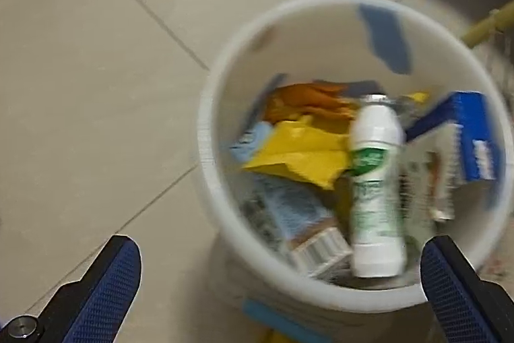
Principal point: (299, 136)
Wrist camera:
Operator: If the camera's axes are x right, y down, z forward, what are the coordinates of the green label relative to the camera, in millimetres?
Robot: (54, 34, 241)
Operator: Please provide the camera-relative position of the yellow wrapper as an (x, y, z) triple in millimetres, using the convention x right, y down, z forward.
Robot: (7, 14, 254)
